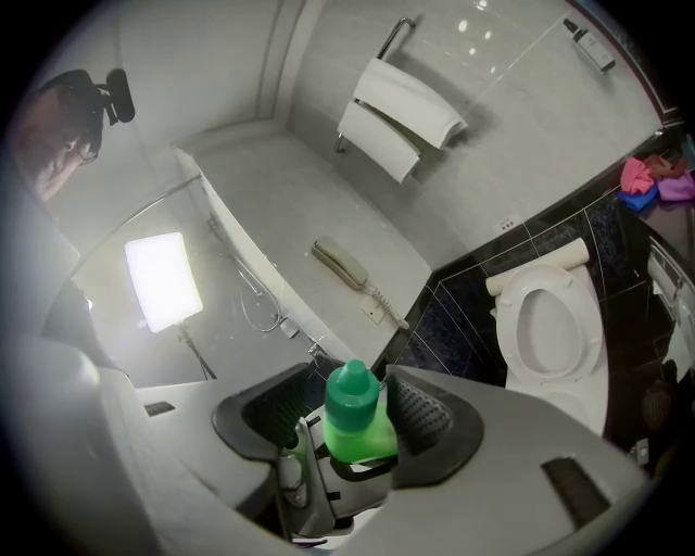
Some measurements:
The vector from the darker green cap at (353, 396) to the surface at (326, 184) has a length of eight hundred thirty-four millimetres.
The camera is separated from the darker green cap at (353, 396) by seventy-four millimetres.
Comparing the surface at (317, 333) with the surface at (458, 390), the object at greater depth is the surface at (317, 333).
The real-world distance between the surface at (387, 346) and the surface at (476, 219) is approximately five hundred eighty-four millimetres.
